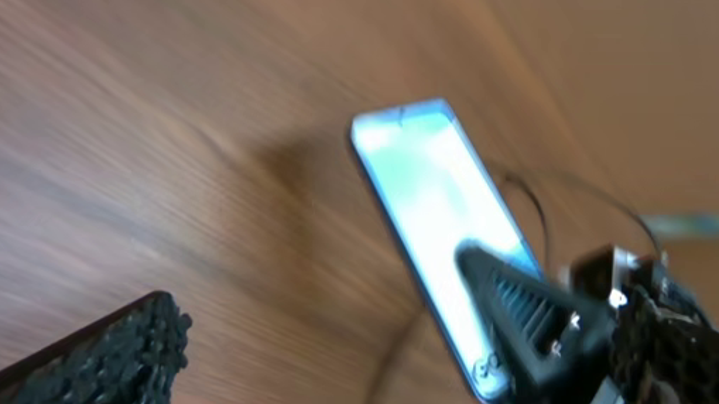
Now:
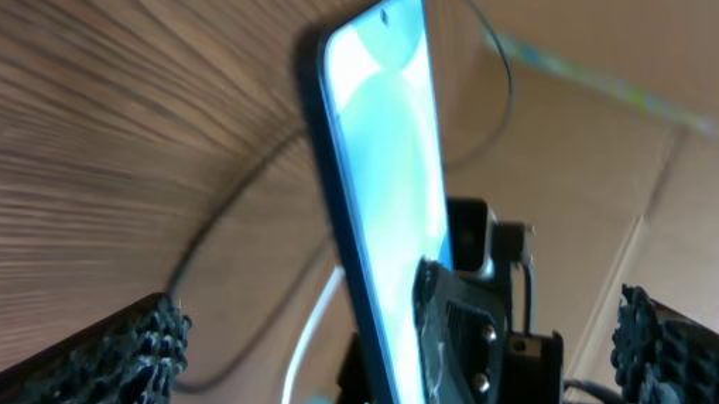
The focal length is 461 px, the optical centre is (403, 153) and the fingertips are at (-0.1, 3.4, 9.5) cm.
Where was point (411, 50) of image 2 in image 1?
[431, 135]
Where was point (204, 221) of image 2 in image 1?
[377, 370]
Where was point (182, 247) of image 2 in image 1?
[367, 393]
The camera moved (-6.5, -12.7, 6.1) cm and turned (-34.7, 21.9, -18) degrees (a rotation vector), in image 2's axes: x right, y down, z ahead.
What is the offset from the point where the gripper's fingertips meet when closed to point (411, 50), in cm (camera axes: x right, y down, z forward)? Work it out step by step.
Same point in image 1: (431, 135)
Lens distortion: small
Corrected for the turn = (431, 135) rotated by (34.7, -21.9, 18) degrees = (291, -223)
Shift in y = -223 − 50 = -273 px
Pixels from centre = -223 − 153 = -376 px
Depth = (focal length × move down − pixels from centre × move ahead) ÷ shift = (461 × (-12.7) − (-376) × 6.1) ÷ (-273) = (-5854.7 − (-2293.6)) ÷ (-273) = -3561.1 ÷ (-273) = 13.0 cm
Right of the camera = (x − centre x) × depth ÷ focal length = (411 − 403) × 13.0 ÷ 461 = 0.2 cm
Down from the camera = (y − centre y) × depth ÷ focal length = (50 − 153) × 13.0 ÷ 461 = -2.9 cm
From the fingertips = (right, down, depth) − fingertips = (0.2, -2.9, 13.0) − (-0.1, 3.4, 9.5) = (0.3, -6.3, 3.5) cm
If I closed now, would that point be between the fingertips? no
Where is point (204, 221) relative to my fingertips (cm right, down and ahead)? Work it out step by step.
Same point in image 1: (377, 370)
Lens distortion: small
Corrected for the turn = (377, 370) rotated by (34.7, -21.9, 18) degrees = (169, 35)
Shift in y = 35 − 221 = -186 px
Pixels from centre = 35 − 153 = -118 px
Depth = (focal length × move down − pixels from centre × move ahead) ÷ shift = (461 × (-12.7) − (-118) × 6.1) ÷ (-186) = (-5854.7 − (-719.8)) ÷ (-186) = -5134.9 ÷ (-186) = 27.6 cm
Right of the camera = (x − centre x) × depth ÷ focal length = (204 − 403) × 27.6 ÷ 461 = -11.9 cm
Down from the camera = (y − centre y) × depth ÷ focal length = (221 − 153) × 27.6 ÷ 461 = 4.1 cm
From the fingertips = (right, down, depth) − fingertips = (-11.9, 4.1, 27.6) − (-0.1, 3.4, 9.5) = (-11.8, 0.7, 18.1) cm
If I closed now, would that point be between the fingertips? no
